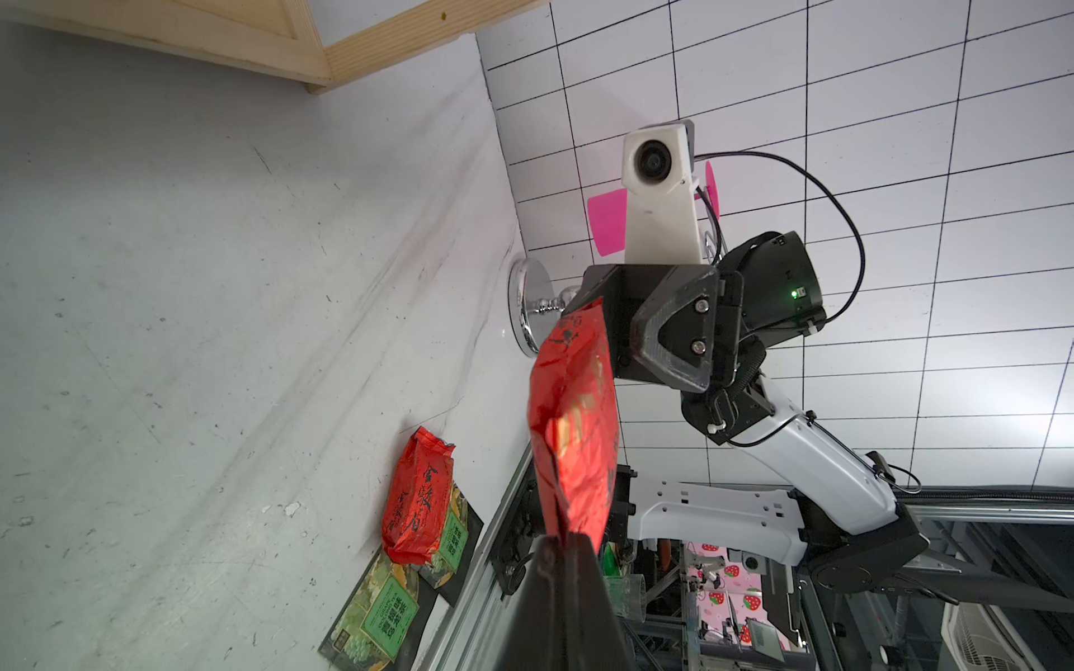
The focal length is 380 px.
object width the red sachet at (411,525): 0.05m
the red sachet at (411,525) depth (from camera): 0.29m
